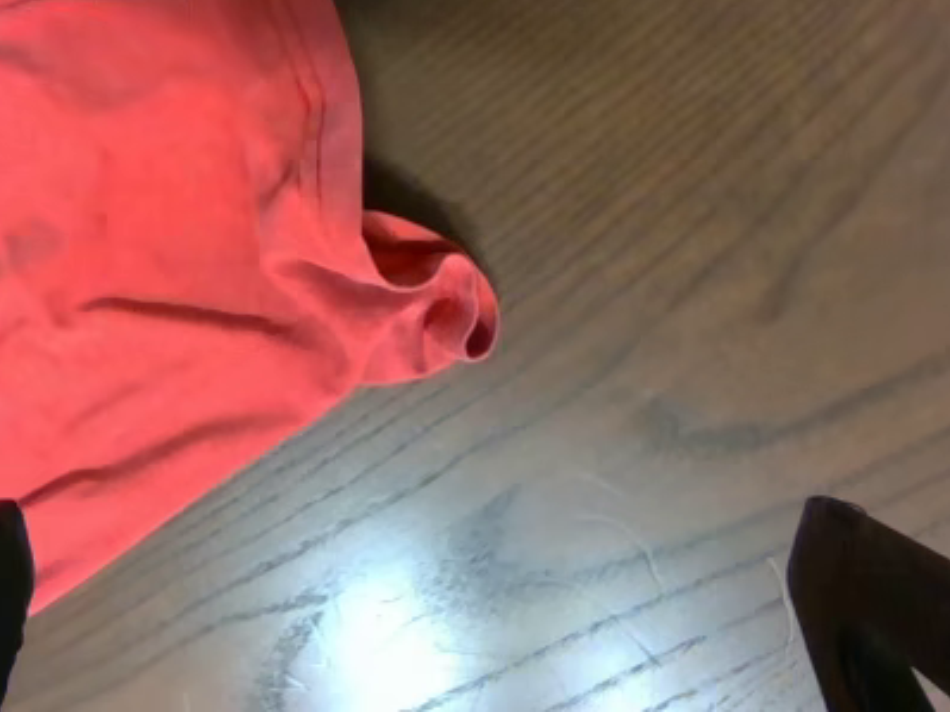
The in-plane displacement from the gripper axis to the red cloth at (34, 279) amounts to 122 mm to the left and 33 mm down.
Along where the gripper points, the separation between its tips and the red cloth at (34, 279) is 155 mm.
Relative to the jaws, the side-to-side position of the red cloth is 122 mm to the left.
